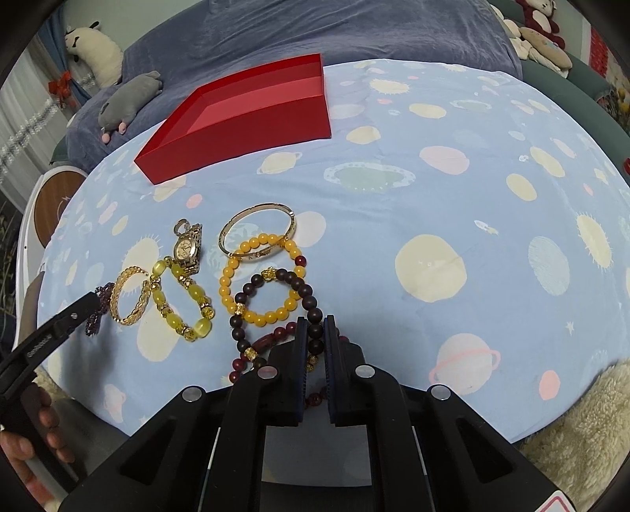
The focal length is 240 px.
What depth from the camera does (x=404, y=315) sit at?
0.423ft

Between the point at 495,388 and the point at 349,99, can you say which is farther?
the point at 349,99

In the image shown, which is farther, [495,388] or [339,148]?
[339,148]

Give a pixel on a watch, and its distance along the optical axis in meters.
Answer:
(187,249), 0.170 meters

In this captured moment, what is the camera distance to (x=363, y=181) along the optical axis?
0.184 m

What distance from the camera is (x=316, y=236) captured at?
0.166 meters

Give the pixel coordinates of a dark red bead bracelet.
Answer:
(271, 343)

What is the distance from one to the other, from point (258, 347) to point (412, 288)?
3.78 inches

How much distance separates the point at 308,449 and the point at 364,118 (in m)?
0.301

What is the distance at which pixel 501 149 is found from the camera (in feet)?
0.590

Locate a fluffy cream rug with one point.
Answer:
(583, 425)

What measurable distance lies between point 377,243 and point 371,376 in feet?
0.327

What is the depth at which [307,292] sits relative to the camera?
5.62 inches

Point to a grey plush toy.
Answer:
(130, 102)

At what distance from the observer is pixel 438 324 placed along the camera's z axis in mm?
121

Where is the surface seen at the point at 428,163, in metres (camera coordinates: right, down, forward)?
(0.097, -0.089, 0.183)

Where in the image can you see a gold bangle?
[257, 233]

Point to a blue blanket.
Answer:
[315,32]

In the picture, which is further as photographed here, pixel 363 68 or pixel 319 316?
pixel 363 68

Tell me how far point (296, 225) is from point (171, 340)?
0.126m

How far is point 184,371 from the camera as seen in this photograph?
135mm

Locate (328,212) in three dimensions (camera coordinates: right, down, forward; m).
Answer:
(0.009, -0.038, 0.175)

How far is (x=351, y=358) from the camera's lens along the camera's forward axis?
8.3 cm
